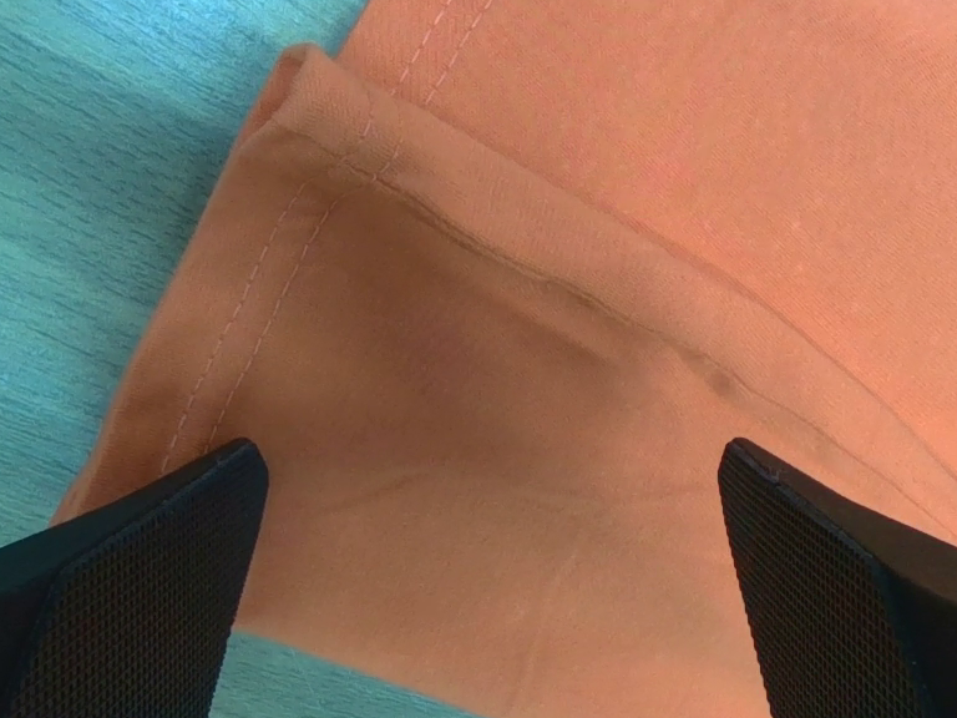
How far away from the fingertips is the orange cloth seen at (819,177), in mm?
93
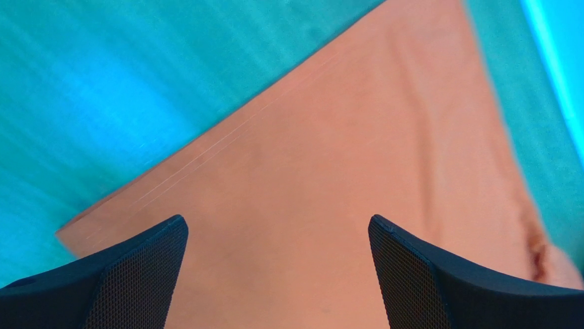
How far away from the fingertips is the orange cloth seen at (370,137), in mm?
188
